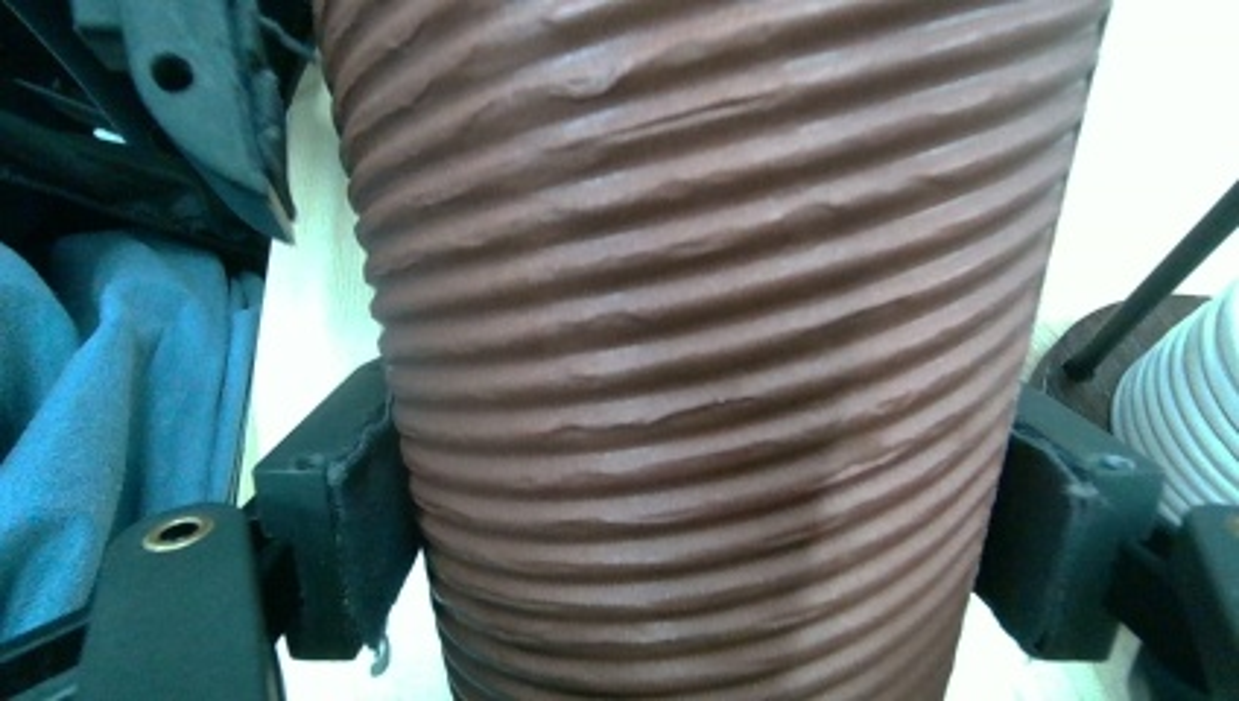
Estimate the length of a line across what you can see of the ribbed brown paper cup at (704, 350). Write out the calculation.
Physical size ≈ 6.2 cm
Edges: (384, 350), (1024, 350)
Size in the image = 1024 - 384 = 640 px
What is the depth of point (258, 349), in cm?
23.4
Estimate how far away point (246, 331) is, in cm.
24.3
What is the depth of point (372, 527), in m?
0.070
